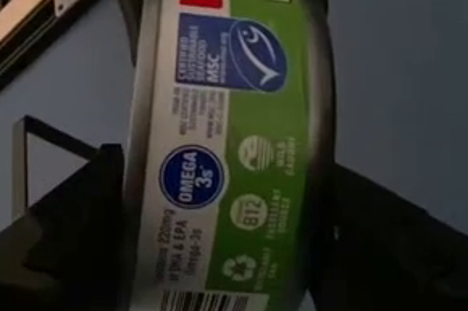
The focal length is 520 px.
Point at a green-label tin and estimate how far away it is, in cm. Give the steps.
Pixel: (223, 137)
Edge pixels: (129, 139), (332, 154)
Apparent size = sqrt((332 - 129)**2 + (154 - 139)**2) = 204 px
Physical size ~ 3.6 cm
Distance = focal length * physical size / apparent size = 520 * 3.6 / 204 = 9.2 cm
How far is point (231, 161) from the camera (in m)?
0.089
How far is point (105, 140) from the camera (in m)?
0.526
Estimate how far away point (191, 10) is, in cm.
9.7
